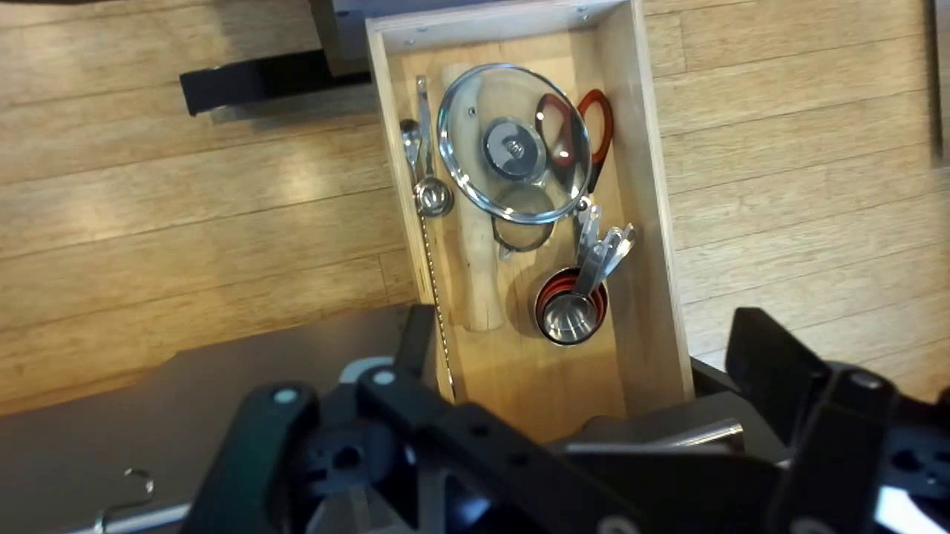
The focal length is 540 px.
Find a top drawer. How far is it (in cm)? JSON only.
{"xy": [545, 384], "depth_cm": 64.6}
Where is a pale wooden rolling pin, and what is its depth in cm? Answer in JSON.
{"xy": [476, 236], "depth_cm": 57.0}
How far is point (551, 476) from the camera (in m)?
0.081
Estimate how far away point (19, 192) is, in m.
1.076
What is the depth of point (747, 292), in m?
1.257
